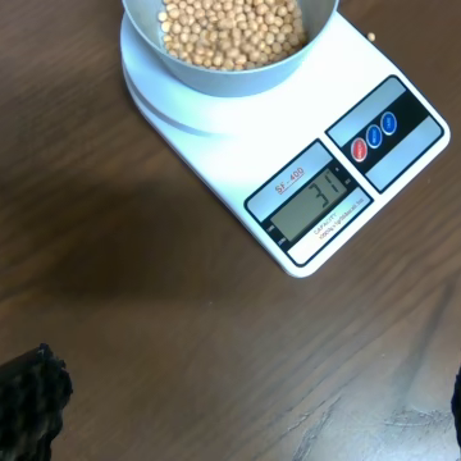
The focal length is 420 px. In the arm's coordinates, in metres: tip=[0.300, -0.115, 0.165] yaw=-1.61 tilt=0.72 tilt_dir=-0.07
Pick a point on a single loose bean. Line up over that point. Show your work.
Single loose bean: pixel (370, 36)
Where the gripper would land: (252, 354)
Error right in the picture ≈ 0.086 m
Error up in the picture ≈ 0.233 m
Picture right, in the arm's axes = (cos(yaw), sin(yaw)) = (cos(-1.61), sin(-1.61)) = (-0.039, -0.999)
Picture up, in the arm's axes = (-sin(yaw), cos(yaw)) = (0.999, -0.039)
Move = error right × picture right + error up × picture up = 0.086 × (-0.039, -0.999) + 0.233 × (0.999, -0.039) = (0.229, -0.095) m
Target = tip + move = (0.300, -0.115) + (0.229, -0.095) = (0.529, -0.210) m
Length of the move = √(0.229² + (-0.095)²) = 0.248 m
Lined up already (within 0.02 m)? 0.248 ≥ 0.02, so no
